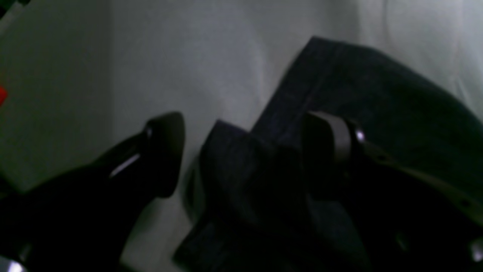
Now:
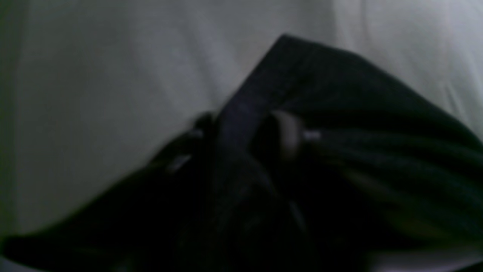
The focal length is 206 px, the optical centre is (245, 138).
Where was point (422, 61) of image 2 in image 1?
[434, 59]
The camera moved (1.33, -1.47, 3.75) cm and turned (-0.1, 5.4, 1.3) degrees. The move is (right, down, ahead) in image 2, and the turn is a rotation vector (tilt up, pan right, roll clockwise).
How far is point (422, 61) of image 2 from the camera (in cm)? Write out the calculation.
Same point in image 1: (434, 59)
Lens distortion: small
Without the rotation = (434, 59) rotated by (0.1, -5.4, -1.3) degrees = (399, 61)
Shift in x = 399 − 422 = -23 px
Pixels from centre = 399 − 245 = 154 px
Depth = (focal length × move right − pixels from centre × move ahead) / shift = (206 × 1.33 − 154 × 3.75) / (-23) = (273.98 − 577.5) / (-23) = -303.52 / (-23) = 13.2 cm
